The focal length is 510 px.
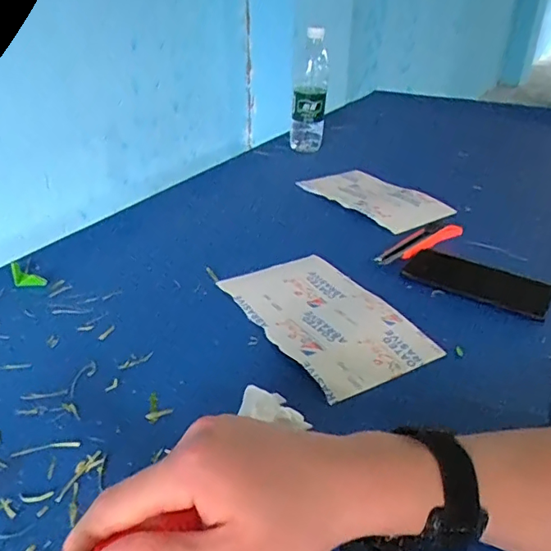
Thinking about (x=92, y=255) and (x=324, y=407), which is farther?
(x=92, y=255)

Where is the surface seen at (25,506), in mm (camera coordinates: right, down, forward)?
(-172, 159, 355)

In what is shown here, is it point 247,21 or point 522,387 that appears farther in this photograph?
point 247,21

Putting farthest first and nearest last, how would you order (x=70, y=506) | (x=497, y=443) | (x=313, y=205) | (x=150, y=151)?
(x=150, y=151) > (x=313, y=205) > (x=70, y=506) > (x=497, y=443)

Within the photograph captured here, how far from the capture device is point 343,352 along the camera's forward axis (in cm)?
49.5

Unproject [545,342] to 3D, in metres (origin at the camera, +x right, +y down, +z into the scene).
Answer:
(0.271, 0.067, 0.515)

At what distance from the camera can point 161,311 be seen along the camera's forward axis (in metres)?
0.561

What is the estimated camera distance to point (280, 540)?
0.238 meters

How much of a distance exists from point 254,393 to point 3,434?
202 mm

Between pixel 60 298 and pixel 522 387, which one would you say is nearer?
pixel 522 387

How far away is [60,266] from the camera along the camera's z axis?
63.8 centimetres

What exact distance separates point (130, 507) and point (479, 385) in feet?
1.203

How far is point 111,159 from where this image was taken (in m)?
1.793

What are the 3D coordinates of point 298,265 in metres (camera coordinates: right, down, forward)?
(0.028, -0.013, 0.641)

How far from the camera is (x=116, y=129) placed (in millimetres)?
1793

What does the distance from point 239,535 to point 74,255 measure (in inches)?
19.98

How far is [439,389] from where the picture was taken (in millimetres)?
483

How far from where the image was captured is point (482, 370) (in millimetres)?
507

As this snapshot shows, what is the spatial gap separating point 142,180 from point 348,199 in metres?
1.284

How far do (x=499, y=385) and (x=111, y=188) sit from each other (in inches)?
62.40

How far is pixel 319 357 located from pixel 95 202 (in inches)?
57.47

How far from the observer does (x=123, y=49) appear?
5.592 ft

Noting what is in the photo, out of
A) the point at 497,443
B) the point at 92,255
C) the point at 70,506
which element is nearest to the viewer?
the point at 497,443
